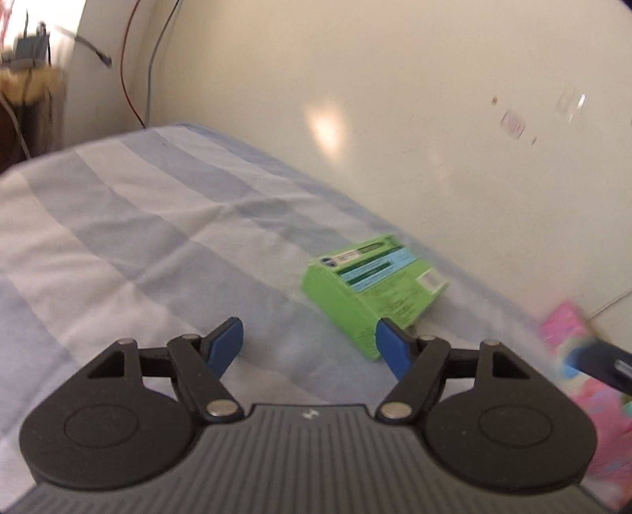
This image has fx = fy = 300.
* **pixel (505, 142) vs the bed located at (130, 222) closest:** The bed located at (130, 222)
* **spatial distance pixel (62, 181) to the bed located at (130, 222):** 82 millimetres
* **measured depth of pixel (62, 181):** 165 millimetres
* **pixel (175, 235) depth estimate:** 184 millimetres
